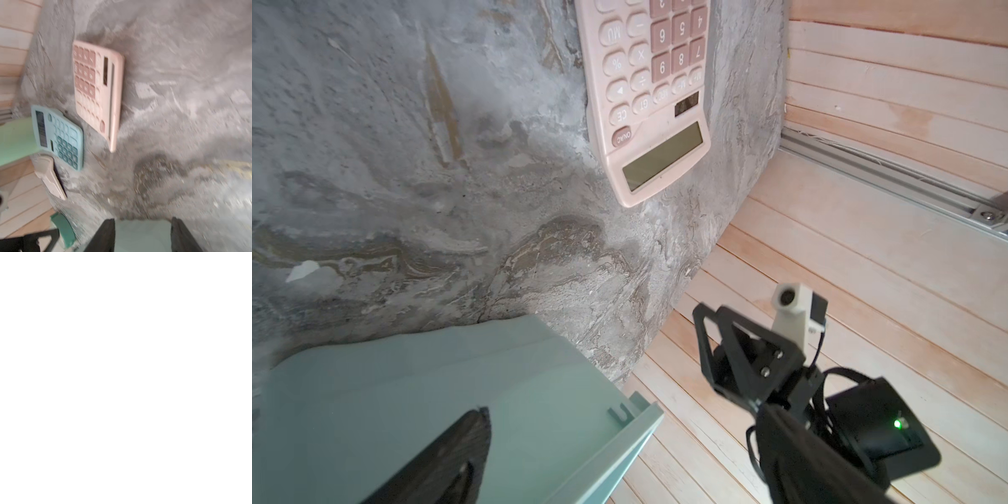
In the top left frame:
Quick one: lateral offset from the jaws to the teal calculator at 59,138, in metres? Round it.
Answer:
Left: 0.20 metres
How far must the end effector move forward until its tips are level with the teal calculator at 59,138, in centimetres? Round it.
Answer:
Around 26 centimetres
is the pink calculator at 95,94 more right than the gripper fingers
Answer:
No
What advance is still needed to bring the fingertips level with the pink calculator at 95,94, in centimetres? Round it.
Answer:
Around 18 centimetres
